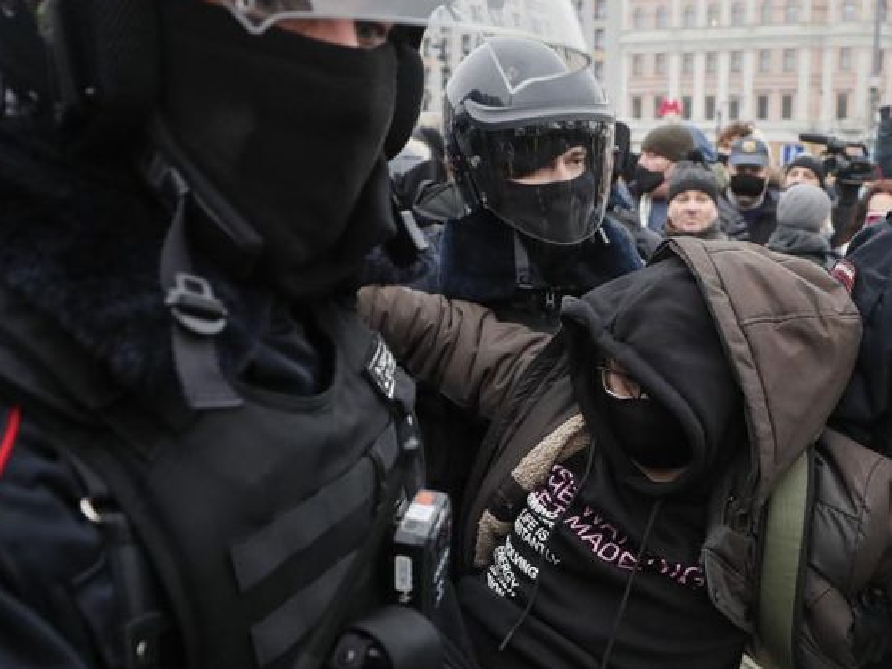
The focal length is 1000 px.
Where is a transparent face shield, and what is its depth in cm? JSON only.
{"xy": [544, 176], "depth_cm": 152.9}
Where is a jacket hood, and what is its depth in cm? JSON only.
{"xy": [741, 334], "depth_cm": 113.1}
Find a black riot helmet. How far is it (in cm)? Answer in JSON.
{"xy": [530, 139], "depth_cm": 154.0}
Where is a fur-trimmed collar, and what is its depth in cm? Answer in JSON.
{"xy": [51, 229], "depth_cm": 66.1}
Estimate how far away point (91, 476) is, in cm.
64.0
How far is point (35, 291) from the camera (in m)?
0.635
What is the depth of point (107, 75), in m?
0.675
